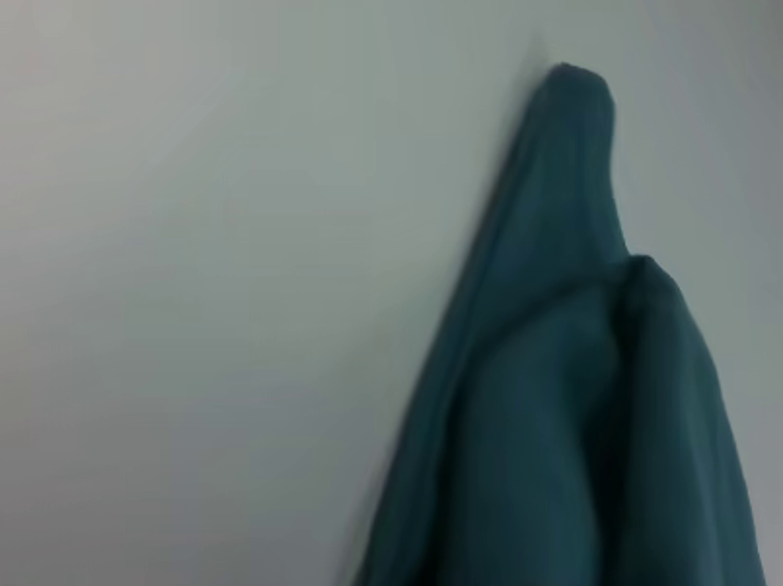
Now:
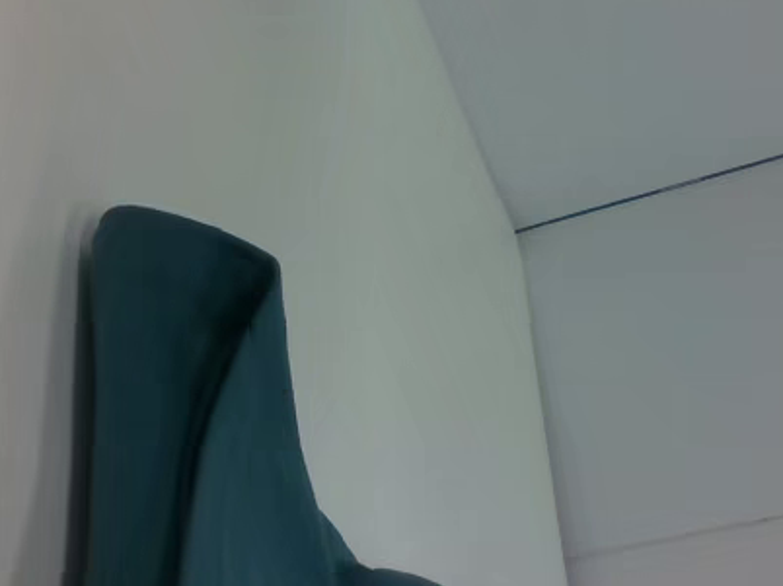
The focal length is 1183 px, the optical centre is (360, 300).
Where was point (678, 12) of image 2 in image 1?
out of view
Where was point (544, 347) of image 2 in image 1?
out of view
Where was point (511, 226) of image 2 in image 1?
out of view
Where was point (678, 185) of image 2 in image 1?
out of view
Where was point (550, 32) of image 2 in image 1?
out of view
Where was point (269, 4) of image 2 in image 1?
out of view
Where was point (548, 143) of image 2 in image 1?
out of view
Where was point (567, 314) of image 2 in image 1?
out of view
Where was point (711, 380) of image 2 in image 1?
out of view
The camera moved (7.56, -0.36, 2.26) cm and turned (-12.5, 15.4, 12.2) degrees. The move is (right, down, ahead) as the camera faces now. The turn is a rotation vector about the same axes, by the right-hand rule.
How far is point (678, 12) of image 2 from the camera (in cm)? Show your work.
In image 1: out of view, so can't triangulate
Estimated depth ≈ 105.2 cm
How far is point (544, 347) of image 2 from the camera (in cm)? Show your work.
In image 1: out of view, so can't triangulate
Estimated depth ≈ 116.9 cm
